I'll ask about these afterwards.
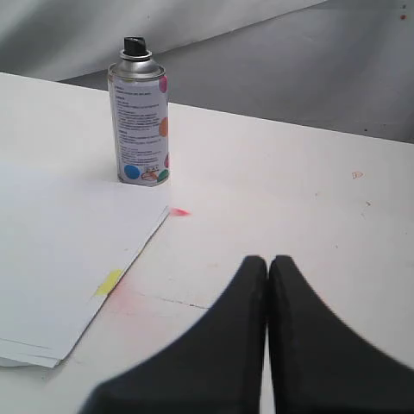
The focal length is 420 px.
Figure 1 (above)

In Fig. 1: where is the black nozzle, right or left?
left

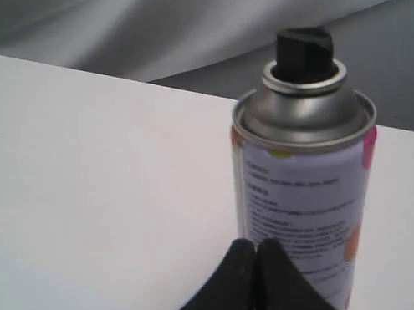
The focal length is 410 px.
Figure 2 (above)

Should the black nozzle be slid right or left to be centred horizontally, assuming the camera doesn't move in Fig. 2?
left

